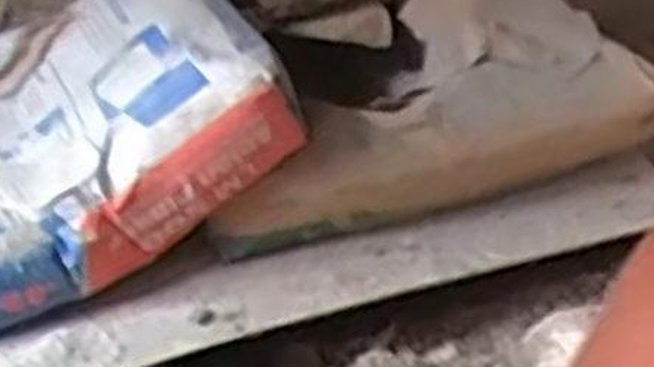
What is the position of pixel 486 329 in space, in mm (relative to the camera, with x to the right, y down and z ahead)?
(172, 159, 1279)

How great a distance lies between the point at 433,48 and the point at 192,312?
1.363 ft

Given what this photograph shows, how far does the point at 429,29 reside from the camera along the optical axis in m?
1.380

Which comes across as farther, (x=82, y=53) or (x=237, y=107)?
(x=82, y=53)

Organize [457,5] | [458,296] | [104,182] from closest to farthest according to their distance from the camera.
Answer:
[104,182]
[458,296]
[457,5]

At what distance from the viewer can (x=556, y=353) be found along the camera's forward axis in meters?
1.229

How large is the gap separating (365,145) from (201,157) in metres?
0.180

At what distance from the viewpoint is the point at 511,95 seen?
130.7 centimetres

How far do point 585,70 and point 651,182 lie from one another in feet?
0.531

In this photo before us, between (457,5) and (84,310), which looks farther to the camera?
(457,5)

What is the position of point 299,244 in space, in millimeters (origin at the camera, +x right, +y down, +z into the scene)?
(-30, 66, 1264)

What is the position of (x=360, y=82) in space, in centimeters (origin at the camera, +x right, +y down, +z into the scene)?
(4.0, -12.2, 142.3)

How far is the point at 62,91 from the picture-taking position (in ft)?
4.233

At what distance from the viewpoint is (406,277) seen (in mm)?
1240

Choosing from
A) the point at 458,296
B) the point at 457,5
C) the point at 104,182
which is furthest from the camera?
the point at 457,5

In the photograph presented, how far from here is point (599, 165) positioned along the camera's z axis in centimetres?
138.3

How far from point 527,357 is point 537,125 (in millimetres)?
259

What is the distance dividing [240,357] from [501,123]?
0.384 m

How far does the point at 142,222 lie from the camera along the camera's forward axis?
117.5cm

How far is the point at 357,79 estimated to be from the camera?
1422 mm

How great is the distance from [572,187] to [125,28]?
1.760 ft

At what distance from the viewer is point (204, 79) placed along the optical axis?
1198mm
